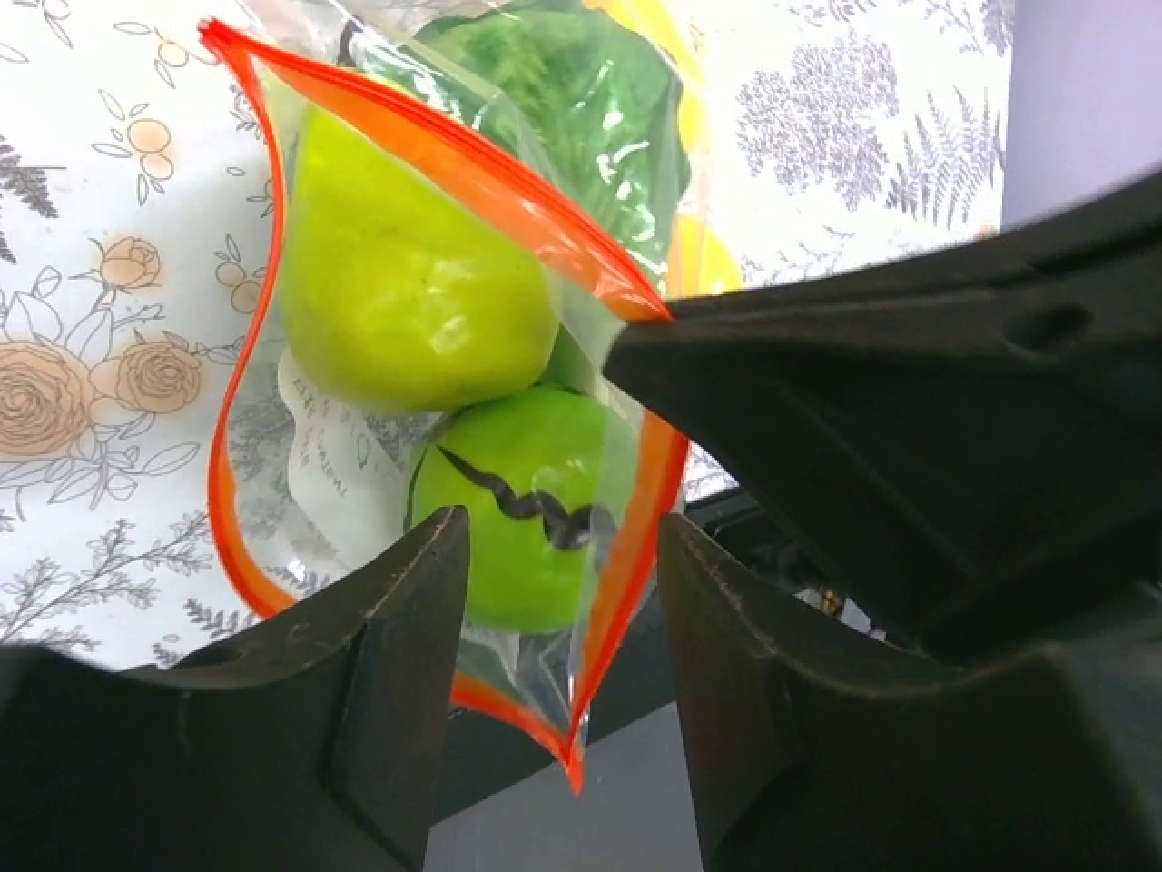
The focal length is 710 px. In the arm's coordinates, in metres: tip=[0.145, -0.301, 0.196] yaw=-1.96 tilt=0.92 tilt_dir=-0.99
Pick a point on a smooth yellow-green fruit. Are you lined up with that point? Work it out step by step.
Smooth yellow-green fruit: at (418, 309)
Spot straight below the gripper: (308, 432)
Offset right in the picture ≈ -0.009 m (measured in the arm's xy plane; from this camera angle, the point appears right of the landing spot)
Offset up in the picture ≈ 0.046 m
Picture right, in the arm's axes = (cos(yaw), sin(yaw)) = (cos(-1.96), sin(-1.96)) = (-0.379, -0.925)
Picture up, in the arm's axes = (-sin(yaw), cos(yaw)) = (0.925, -0.379)
Move = offset right × picture right + offset up × picture up = -0.009 × (-0.379, -0.925) + 0.046 × (0.925, -0.379) = (0.046, -0.009) m
Target = tip + move = (0.145, -0.301) + (0.046, -0.009) = (0.191, -0.310) m
Length of the move = √(0.046² + (-0.009)²) = 0.047 m
Lined up (within 0.02 m)? 0.047 ≥ 0.02, so no
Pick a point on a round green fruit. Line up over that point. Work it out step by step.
Round green fruit: at (538, 462)
Spot straight below the gripper: (308, 432)
Offset right in the picture ≈ 0.024 m
Offset up in the picture ≈ 0.005 m (measured in the arm's xy plane; from this camera angle, the point appears below the landing spot)
Picture right, in the arm's axes = (cos(yaw), sin(yaw)) = (cos(-1.96), sin(-1.96)) = (-0.379, -0.925)
Picture up, in the arm's axes = (-sin(yaw), cos(yaw)) = (0.925, -0.379)
Move = offset right × picture right + offset up × picture up = 0.024 × (-0.379, -0.925) + 0.005 × (0.925, -0.379) = (-0.004, -0.024) m
Target = tip + move = (0.145, -0.301) + (-0.004, -0.024) = (0.141, -0.325) m
Length of the move = √((-0.004)² + (-0.024)²) = 0.024 m
Lined up to begin with (within 0.02 m)? 0.024 ≥ 0.02, so no
